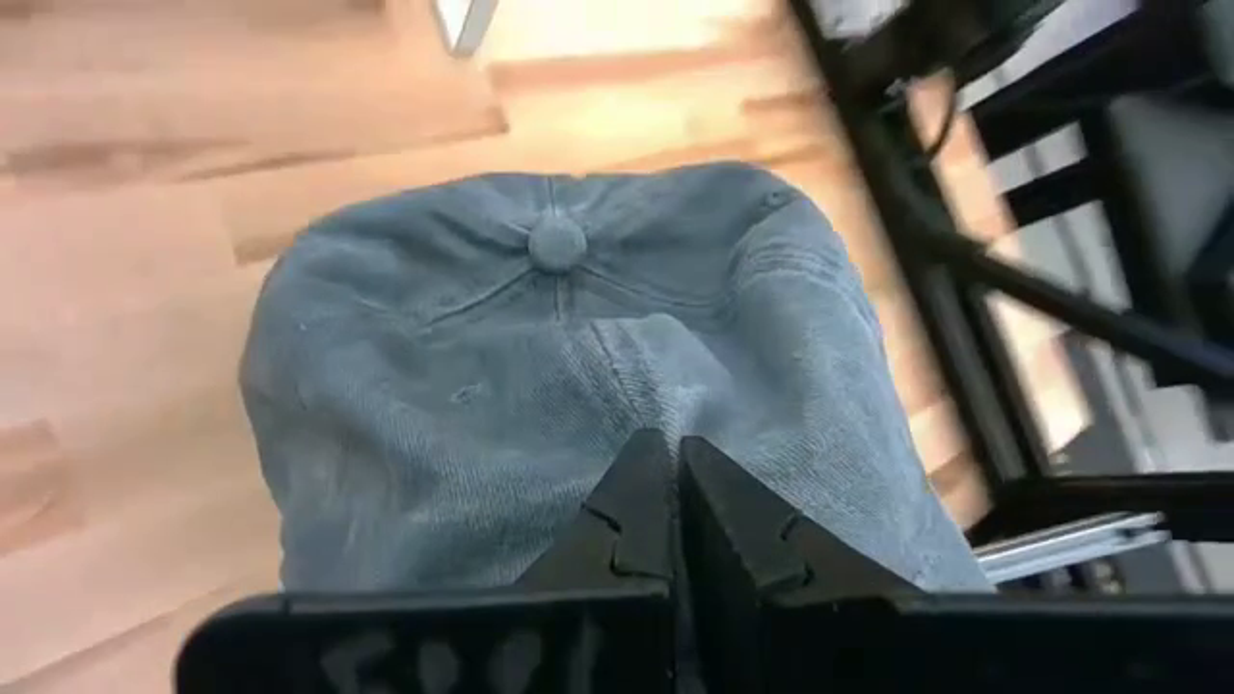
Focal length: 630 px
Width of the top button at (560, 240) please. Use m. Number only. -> 0.015
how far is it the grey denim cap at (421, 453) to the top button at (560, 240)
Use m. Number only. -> 0.069
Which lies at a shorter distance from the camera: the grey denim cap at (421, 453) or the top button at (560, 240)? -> grey denim cap
